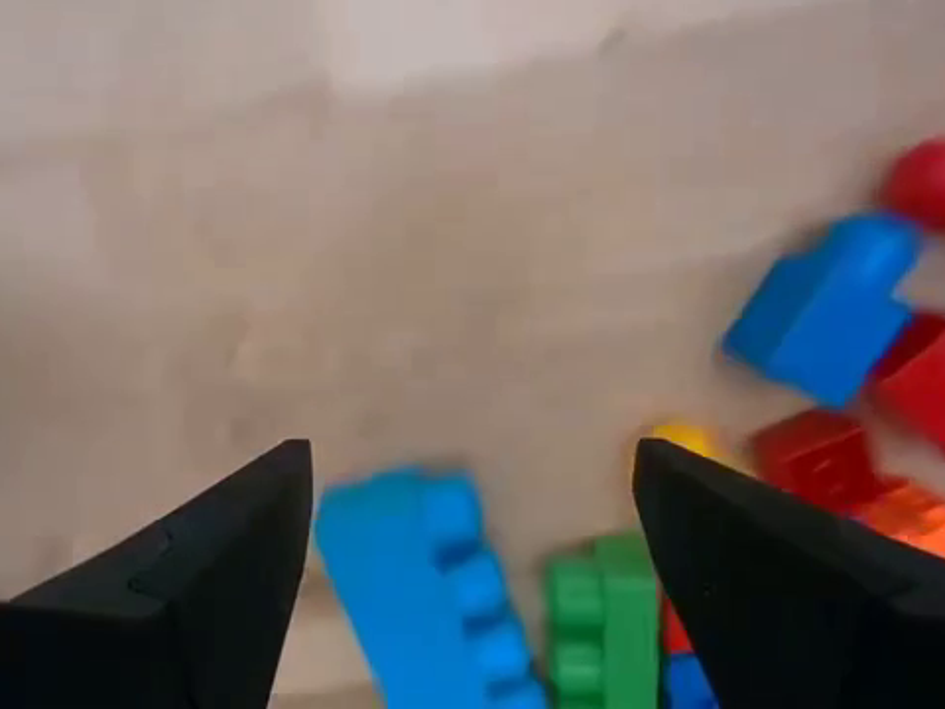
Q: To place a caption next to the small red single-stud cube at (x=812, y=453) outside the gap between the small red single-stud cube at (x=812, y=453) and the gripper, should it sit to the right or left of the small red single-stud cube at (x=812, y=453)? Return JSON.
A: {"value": "right"}
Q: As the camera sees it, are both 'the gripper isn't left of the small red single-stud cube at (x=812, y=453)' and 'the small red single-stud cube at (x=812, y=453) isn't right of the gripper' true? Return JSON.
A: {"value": "no"}
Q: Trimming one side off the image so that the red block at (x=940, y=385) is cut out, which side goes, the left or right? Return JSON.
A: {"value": "right"}
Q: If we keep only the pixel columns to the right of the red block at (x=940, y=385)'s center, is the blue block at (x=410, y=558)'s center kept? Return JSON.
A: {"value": "no"}
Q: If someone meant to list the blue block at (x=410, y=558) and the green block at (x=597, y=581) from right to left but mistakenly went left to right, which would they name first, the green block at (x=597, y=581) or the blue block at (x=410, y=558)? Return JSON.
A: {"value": "the blue block"}
